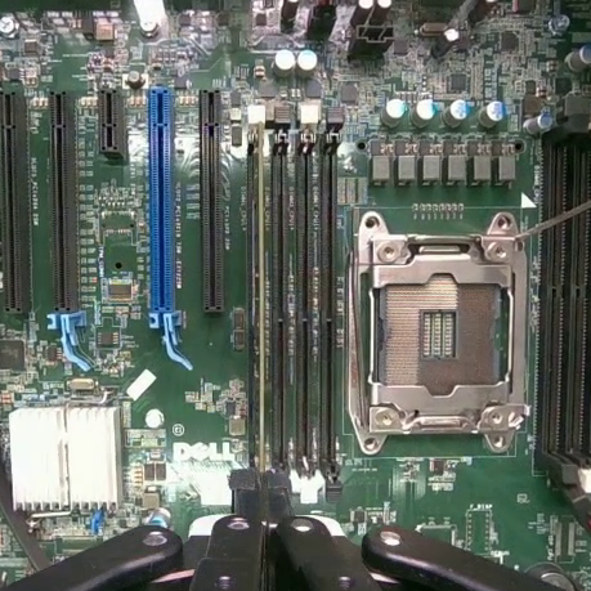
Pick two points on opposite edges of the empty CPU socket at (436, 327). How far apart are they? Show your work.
Physical size ≈ 8.3 cm
Endpoints: (436, 238), (438, 433)
Size in the image = √((438 - 436)² + (433 - 238)²) = 195 px
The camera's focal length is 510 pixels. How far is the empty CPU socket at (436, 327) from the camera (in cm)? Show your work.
Depth = focal length · physical size / size in the image = 510 · 8.3 / 195 = 21.7 cm
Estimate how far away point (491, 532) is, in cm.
22.3
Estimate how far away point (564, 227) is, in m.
0.215
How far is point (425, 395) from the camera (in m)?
0.214
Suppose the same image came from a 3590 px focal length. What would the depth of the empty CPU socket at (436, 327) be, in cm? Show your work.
Depth = focal length · physical size / size in the image = 3590 · 8.3 / 195 = 152.8 cm
